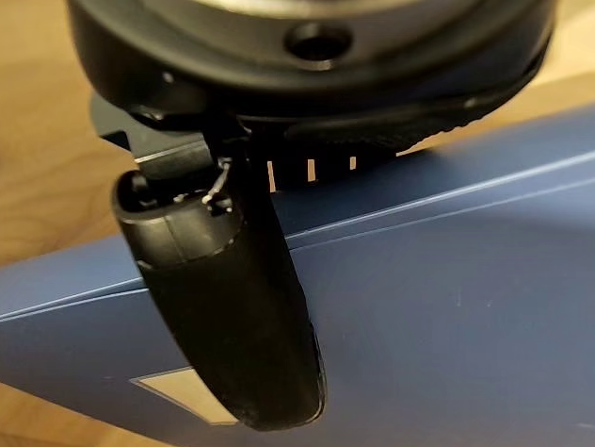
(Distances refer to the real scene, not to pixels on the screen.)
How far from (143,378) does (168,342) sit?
37mm

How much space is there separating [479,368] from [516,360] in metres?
0.013

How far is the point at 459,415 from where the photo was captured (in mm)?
139

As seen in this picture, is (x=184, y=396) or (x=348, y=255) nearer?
(x=348, y=255)

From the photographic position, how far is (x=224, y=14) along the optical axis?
44mm

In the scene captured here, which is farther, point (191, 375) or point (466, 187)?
point (191, 375)

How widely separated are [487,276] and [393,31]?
0.073 metres

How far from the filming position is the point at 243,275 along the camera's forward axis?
0.064m

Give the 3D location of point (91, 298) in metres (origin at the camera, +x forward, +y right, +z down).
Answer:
(0.098, -0.072, 0.026)

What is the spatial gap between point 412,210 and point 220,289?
2.00 inches

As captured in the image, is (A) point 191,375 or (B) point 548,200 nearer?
(B) point 548,200

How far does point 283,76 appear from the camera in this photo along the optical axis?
0.049 meters

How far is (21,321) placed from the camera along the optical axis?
0.353 feet

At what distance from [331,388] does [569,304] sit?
9.3 cm

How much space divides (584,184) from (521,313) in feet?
0.149

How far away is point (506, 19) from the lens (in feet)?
0.143

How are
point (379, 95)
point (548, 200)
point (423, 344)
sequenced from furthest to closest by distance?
point (423, 344)
point (548, 200)
point (379, 95)

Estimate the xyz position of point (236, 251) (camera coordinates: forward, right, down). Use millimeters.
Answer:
(61, -13, 6)

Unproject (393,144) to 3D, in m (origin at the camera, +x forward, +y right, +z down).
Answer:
(0.077, 0.025, -0.021)

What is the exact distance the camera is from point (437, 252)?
81 mm

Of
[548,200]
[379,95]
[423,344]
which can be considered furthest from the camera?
[423,344]

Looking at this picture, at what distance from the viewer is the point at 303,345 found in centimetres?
8.1

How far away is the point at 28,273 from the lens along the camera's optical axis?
0.390 feet
